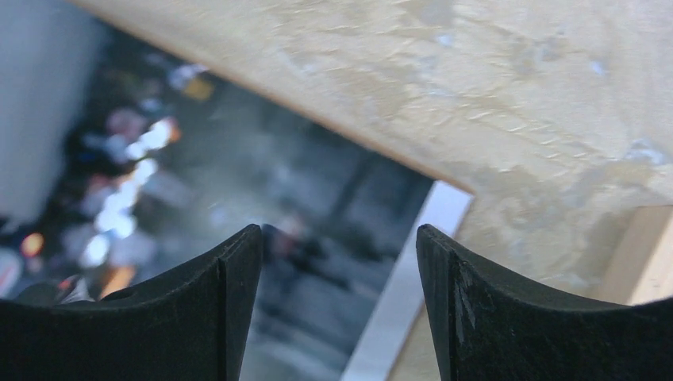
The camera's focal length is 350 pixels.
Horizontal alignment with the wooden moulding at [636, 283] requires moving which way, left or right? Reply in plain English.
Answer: To bring the tool in line with the wooden moulding at [636, 283], nudge it right.
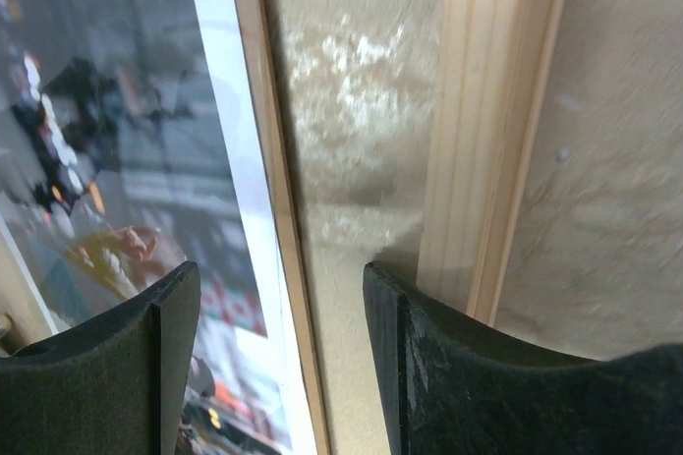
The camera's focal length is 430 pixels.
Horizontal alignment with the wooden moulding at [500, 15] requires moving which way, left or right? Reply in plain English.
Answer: To bring the tool in line with the wooden moulding at [500, 15], nudge it right.
